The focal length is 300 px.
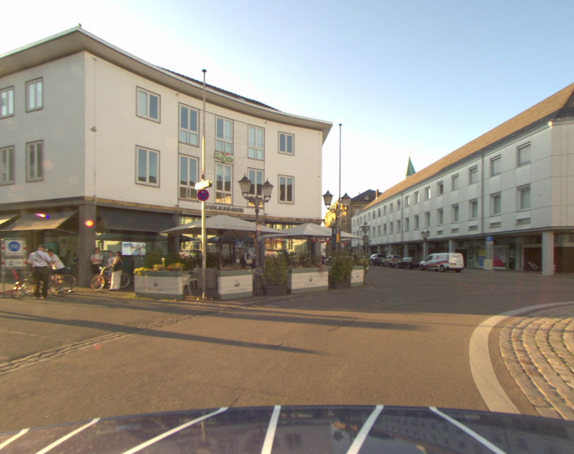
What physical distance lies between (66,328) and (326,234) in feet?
38.5

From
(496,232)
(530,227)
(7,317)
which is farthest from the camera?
(496,232)

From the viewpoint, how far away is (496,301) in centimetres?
1006

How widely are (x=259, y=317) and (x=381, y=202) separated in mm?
57494

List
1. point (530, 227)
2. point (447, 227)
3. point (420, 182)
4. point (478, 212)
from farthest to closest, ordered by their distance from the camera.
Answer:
point (420, 182) → point (447, 227) → point (478, 212) → point (530, 227)

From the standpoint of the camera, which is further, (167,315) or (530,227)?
(530,227)

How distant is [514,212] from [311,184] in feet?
60.8

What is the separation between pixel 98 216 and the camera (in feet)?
48.3

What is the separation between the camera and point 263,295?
1165 centimetres

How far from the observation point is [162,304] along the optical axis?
9956mm

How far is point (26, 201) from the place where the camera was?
15.0m

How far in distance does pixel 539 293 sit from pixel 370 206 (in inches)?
2434

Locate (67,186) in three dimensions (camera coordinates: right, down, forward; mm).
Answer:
(-10270, -1864, 14026)

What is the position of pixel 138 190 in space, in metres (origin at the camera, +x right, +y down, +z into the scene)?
(-7.72, -1.85, 15.67)

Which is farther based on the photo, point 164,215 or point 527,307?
point 164,215

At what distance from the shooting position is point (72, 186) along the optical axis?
13922 millimetres

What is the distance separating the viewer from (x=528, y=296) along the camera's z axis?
11510 mm

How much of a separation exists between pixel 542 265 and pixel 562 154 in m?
9.66

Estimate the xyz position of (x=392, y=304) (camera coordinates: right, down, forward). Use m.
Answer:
(3.36, 2.51, 9.61)

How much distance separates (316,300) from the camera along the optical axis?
1073 cm

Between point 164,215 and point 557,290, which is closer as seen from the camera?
point 557,290

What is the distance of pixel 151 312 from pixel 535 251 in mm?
33240

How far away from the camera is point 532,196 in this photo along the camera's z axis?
25.3m
